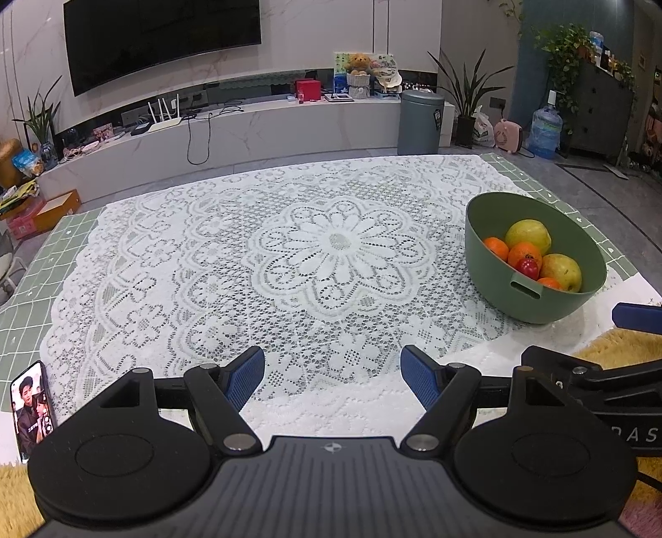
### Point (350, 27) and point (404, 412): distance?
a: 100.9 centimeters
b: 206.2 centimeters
b

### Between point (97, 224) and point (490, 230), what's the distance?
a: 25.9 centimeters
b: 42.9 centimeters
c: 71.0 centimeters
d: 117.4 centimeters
c

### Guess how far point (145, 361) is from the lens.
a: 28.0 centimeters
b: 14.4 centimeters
a

